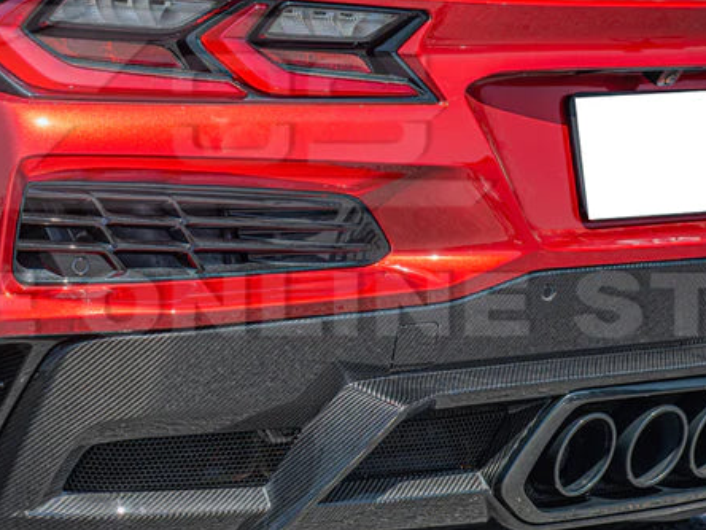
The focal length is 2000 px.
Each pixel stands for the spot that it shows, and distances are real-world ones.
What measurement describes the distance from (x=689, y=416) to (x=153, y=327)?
0.81 metres

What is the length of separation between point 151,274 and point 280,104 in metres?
0.26

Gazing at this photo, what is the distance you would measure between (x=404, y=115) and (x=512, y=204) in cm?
19

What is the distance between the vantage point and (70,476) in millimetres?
2342

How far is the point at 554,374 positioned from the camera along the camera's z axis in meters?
2.54

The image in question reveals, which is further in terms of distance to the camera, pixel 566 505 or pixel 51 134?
pixel 566 505

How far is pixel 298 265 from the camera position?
7.74ft

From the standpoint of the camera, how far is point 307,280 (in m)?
2.36

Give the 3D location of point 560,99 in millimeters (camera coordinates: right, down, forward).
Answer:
(266, -213, 2590)

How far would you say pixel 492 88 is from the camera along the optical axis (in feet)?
8.28

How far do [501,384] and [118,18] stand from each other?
65 cm

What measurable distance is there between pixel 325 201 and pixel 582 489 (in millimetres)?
566

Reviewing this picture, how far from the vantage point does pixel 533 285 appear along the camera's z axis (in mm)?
2513

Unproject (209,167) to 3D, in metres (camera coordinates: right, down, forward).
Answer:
(-0.17, -0.11, 2.30)

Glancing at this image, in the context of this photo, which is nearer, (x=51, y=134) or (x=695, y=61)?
(x=51, y=134)

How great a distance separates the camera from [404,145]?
242 cm

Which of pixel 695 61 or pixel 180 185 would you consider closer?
pixel 180 185

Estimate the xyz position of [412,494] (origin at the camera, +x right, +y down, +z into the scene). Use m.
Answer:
(0.07, 0.28, 2.51)

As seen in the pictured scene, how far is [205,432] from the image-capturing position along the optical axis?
92.6 inches

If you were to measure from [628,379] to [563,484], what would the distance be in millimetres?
165

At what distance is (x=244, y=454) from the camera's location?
2.42 metres
